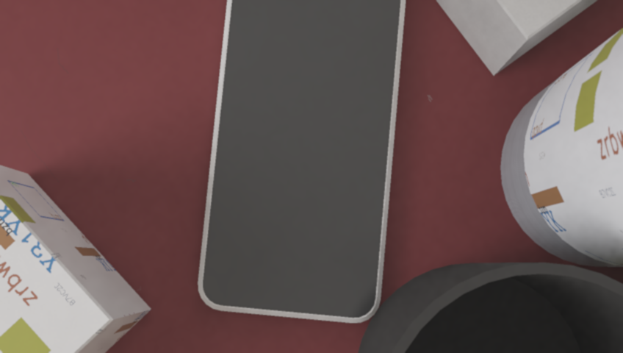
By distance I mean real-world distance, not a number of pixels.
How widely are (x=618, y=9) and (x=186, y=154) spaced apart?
18.3 centimetres

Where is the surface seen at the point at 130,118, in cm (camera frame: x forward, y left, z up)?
(35.4, 7.2, 2.3)

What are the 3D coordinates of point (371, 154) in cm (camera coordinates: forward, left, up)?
(34.4, -2.3, 0.9)

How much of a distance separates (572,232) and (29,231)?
17.6cm

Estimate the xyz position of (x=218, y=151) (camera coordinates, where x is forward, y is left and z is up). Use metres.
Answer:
(0.344, 0.036, 0.010)

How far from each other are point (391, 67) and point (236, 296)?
0.107 metres

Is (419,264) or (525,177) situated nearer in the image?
(525,177)

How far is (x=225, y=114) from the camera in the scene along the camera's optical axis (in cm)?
34.6

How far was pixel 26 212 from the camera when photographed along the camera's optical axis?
29.7 cm

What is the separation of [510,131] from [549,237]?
0.156 feet

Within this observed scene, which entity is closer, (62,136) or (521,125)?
(521,125)

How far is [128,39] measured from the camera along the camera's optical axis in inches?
14.08

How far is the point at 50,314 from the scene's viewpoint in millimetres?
281

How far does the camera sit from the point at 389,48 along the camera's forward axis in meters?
0.348

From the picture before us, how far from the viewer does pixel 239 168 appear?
1.128 feet

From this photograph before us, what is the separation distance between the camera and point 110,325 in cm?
28.8

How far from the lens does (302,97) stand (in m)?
0.346

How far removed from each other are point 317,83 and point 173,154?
64 millimetres

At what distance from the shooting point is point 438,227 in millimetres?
349

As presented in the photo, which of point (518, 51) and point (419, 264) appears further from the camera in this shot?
point (419, 264)

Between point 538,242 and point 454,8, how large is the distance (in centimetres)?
9.6
